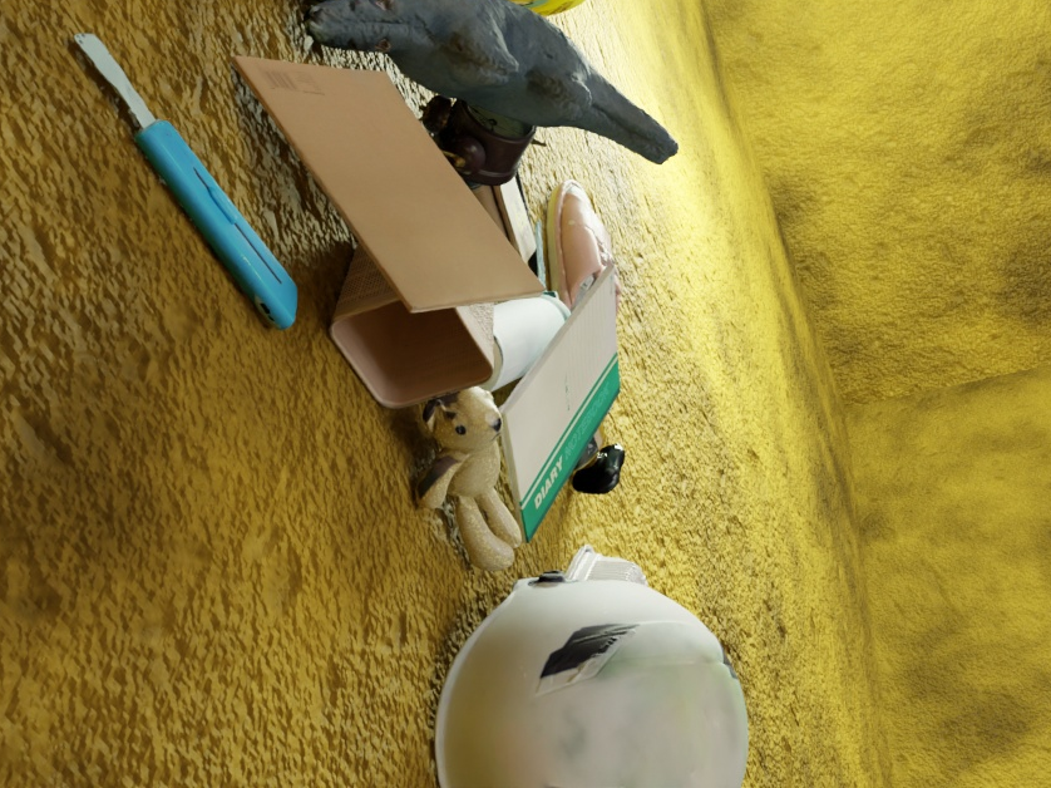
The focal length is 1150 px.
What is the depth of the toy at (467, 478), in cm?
84.7
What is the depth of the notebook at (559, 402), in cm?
99.6
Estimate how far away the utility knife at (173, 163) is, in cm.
64.8
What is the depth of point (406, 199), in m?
0.76
